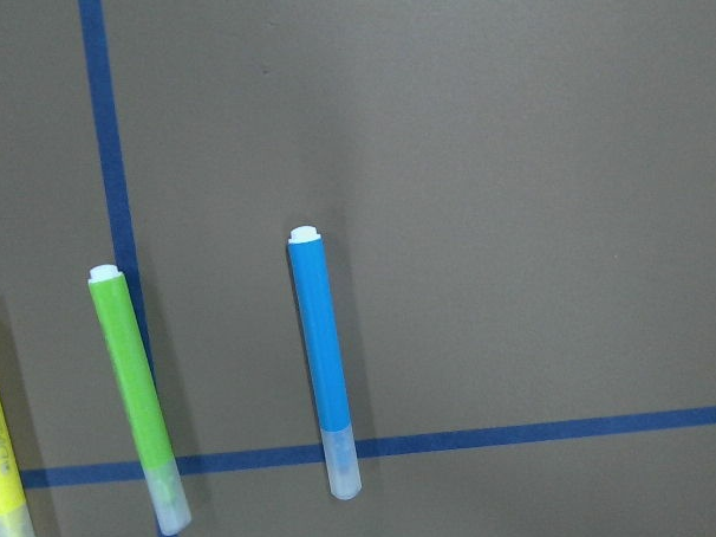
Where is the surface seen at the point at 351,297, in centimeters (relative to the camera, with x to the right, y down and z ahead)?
(-0.3, 1.4, 26.8)

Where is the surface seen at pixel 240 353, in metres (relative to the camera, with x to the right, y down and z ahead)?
(-0.058, 0.042, 0.269)

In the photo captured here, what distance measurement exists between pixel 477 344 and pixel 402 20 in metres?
0.159

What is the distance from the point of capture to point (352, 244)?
263 mm

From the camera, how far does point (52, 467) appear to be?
271 mm

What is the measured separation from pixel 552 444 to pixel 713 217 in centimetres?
14.0

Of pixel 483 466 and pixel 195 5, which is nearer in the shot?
pixel 195 5

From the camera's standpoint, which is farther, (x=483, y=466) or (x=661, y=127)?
(x=483, y=466)

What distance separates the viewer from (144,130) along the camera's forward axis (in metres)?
0.249

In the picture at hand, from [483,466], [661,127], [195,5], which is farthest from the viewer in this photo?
[483,466]

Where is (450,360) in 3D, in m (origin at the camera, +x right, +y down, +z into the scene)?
(0.047, 0.046, 0.275)

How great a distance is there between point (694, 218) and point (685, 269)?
0.026m

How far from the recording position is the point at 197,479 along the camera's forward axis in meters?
0.277

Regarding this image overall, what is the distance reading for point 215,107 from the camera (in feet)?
0.818

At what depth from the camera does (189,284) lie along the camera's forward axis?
262 mm

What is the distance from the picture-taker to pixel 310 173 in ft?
0.842

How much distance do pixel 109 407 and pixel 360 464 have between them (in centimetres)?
12.9

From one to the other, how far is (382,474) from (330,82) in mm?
197

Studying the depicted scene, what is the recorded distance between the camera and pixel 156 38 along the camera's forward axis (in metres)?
0.243

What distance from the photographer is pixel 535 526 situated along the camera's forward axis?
0.293m

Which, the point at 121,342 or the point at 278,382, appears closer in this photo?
the point at 121,342

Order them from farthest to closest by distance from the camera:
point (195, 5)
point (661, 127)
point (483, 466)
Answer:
point (483, 466)
point (661, 127)
point (195, 5)

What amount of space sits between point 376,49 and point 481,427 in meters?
0.194
